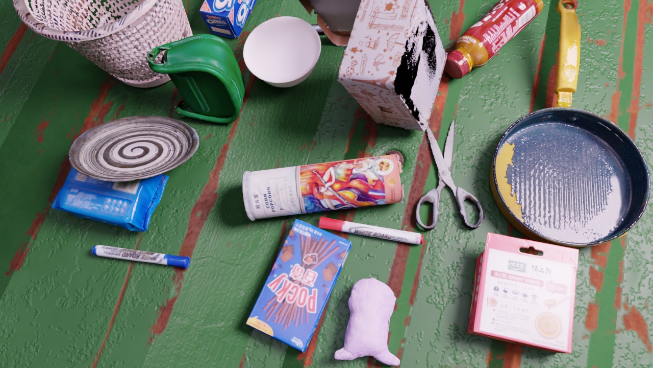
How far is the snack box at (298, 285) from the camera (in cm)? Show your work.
Opposite edges: (326, 231), (275, 338)
Actual span across the view ≈ 16.0 cm
Apparent span = √((326 − 275)² + (338 − 231)²) = 119 px
Focal length ≈ 470 px
Distance from the camera = focal length × actual span ÷ apparent span = 470 × 16.0 ÷ 119 = 63.2 cm
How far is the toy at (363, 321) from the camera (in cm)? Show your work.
Opposite edges: (374, 277), (374, 358)
Actual span across the view ≈ 10.3 cm
Apparent span = 358 − 277 = 81 px
Distance from the camera = focal length × actual span ÷ apparent span = 470 × 10.3 ÷ 81 = 59.8 cm
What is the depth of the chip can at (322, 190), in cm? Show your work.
Opposite edges: (242, 191), (402, 170)
Actual span across the view ≈ 22.6 cm
Apparent span = √((402 − 242)² + (191 − 170)²) = 161 px
Distance from the camera = focal length × actual span ÷ apparent span = 470 × 22.6 ÷ 161 = 66.0 cm
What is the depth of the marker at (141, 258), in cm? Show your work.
Opposite edges: (91, 249), (190, 263)
Actual span across the view ≈ 14.2 cm
Apparent span = √((190 − 91)² + (263 − 249)²) = 100 px
Distance from the camera = focal length × actual span ÷ apparent span = 470 × 14.2 ÷ 100 = 66.7 cm
